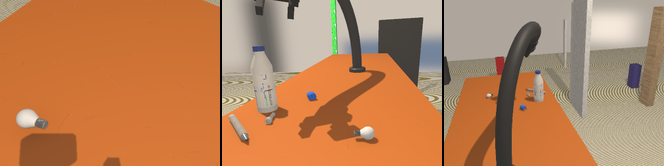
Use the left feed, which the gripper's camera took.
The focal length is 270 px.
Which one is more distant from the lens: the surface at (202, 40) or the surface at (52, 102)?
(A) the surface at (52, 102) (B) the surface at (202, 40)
(B)

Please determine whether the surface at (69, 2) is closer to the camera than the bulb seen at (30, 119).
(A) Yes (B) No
(B)

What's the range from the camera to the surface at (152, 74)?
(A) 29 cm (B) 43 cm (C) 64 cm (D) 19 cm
(B)

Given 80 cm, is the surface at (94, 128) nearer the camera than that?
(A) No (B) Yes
(B)

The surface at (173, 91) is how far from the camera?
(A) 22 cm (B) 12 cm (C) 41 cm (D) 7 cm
(C)

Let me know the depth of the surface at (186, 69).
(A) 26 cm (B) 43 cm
(B)

